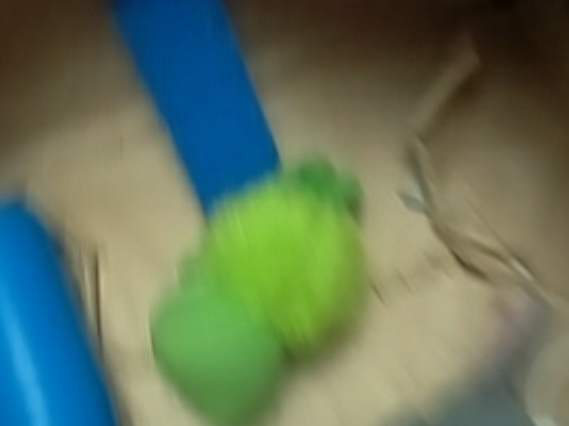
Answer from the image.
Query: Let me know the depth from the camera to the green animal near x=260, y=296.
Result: I'd estimate 169 mm.
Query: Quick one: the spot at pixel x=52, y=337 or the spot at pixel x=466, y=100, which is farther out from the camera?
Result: The spot at pixel x=466, y=100 is the farther one.
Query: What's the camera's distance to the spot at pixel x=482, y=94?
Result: 208 mm.
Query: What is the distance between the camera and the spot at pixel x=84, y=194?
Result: 198 mm from the camera.
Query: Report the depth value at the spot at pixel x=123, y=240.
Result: Its depth is about 194 mm.
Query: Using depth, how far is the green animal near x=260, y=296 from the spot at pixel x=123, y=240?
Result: Around 49 mm.
